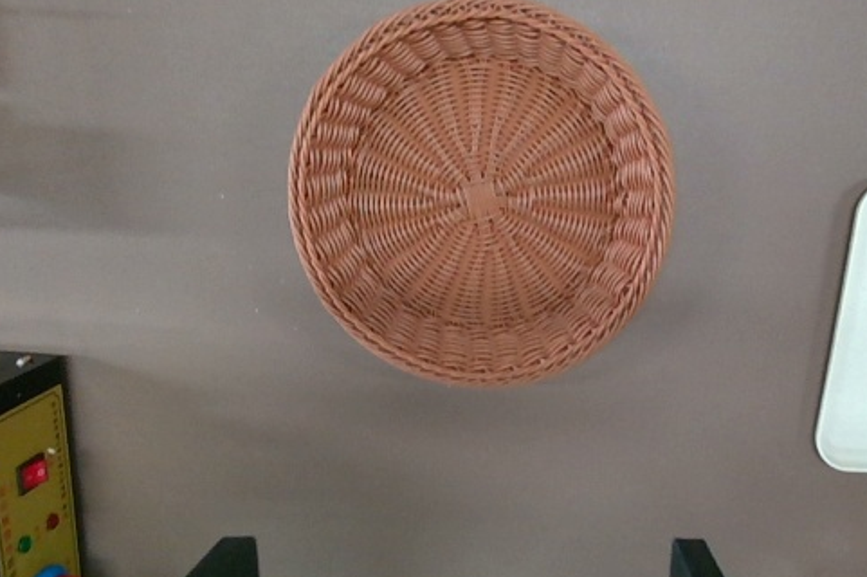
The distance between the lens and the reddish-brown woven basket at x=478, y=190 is 564 millimetres.
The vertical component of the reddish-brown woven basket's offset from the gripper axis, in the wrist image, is 92 millimetres up.
